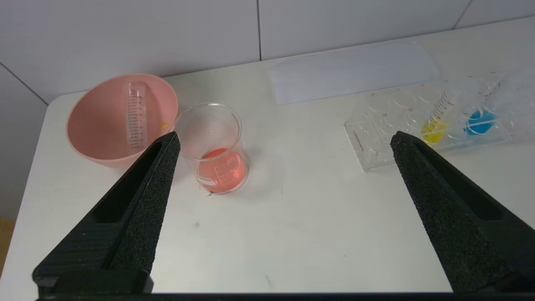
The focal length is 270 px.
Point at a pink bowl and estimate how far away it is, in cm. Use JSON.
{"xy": [90, 125], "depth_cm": 39.0}
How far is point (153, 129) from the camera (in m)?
0.431
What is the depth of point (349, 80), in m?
0.475
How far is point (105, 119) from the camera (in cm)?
41.0
